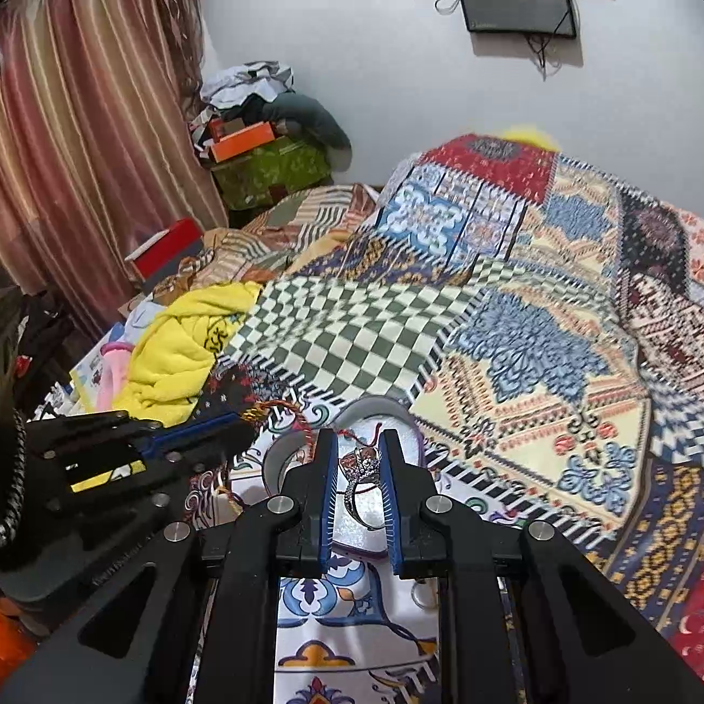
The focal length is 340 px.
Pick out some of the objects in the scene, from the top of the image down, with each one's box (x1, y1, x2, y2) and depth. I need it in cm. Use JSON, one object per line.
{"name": "orange box", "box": [211, 122, 275, 162], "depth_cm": 117.5}
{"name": "red box", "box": [125, 218, 203, 279], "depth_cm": 97.7}
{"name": "yellow cloth", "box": [113, 282, 262, 426], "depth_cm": 43.4}

